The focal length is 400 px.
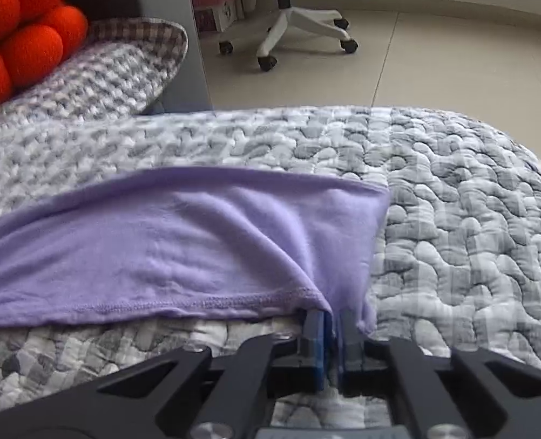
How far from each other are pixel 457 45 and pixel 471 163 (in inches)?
58.72

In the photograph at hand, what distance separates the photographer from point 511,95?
3.562 feet

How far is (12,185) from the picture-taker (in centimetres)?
32.3

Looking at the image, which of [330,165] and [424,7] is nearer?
[330,165]

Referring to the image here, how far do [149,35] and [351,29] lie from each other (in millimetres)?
1223

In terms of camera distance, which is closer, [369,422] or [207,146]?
[369,422]

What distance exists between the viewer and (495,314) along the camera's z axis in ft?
0.537

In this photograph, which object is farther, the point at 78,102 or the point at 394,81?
the point at 394,81

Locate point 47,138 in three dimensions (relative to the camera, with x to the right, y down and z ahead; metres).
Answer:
(-0.237, -0.084, 0.371)

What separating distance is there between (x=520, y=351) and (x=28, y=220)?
12.74 inches

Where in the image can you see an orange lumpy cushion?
(6,27)

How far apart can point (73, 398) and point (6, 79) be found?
679 mm

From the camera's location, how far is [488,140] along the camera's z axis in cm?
27.6

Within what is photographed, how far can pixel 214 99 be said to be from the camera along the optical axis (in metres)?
1.272

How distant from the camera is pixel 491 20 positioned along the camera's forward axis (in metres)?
1.639

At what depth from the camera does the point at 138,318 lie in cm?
19.2

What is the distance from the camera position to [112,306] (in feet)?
0.657

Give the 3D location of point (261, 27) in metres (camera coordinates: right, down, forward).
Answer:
(-0.067, -0.891, 1.723)
